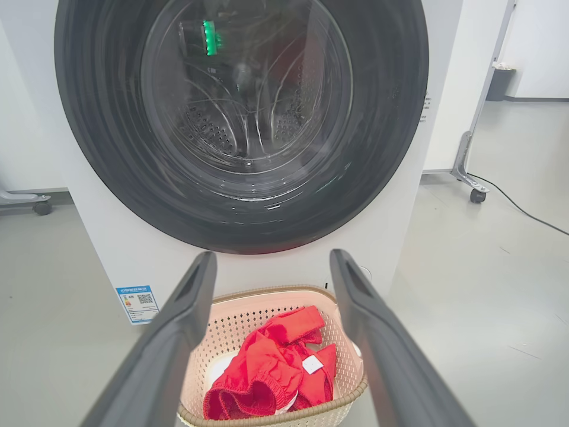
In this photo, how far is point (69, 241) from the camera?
0.838 meters

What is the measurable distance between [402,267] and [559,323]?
0.327 metres

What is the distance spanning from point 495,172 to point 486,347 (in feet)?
3.358

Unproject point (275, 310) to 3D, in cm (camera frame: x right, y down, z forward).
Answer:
(-1.7, 17.4, 52.6)

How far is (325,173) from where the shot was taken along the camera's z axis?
0.446 m

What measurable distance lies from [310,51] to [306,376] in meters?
0.453

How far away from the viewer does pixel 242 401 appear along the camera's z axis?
0.387 meters

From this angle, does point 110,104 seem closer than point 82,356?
Yes

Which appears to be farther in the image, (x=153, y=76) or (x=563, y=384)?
(x=563, y=384)

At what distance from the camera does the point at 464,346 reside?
579mm

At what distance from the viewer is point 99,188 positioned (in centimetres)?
41.6

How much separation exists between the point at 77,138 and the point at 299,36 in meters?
0.317

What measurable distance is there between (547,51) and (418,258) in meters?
3.141

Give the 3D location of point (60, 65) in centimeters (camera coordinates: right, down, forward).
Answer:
(-26.0, -17.2, 31.4)

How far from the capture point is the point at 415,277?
74.4 cm

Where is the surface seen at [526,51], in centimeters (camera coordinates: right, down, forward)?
(217.1, -145.6, 262.0)

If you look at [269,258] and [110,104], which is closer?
[110,104]

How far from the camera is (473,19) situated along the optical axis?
0.891 meters

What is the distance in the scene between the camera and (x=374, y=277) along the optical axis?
604 mm

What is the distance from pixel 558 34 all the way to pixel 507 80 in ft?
1.756

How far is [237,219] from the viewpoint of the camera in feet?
1.472
